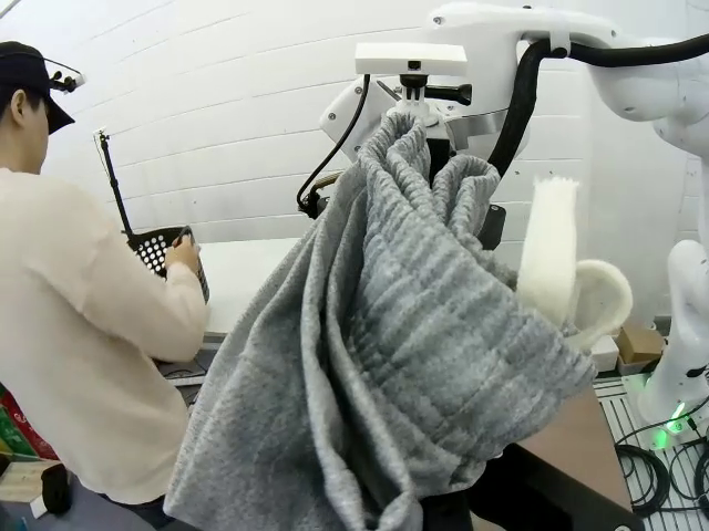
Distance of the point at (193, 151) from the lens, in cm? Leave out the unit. 177.9
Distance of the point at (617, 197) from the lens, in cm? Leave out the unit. 152.9
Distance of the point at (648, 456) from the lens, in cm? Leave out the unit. 62.0
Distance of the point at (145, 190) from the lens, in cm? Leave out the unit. 192.6
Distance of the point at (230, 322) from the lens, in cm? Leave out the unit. 104.1
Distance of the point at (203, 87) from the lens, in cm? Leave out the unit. 162.6
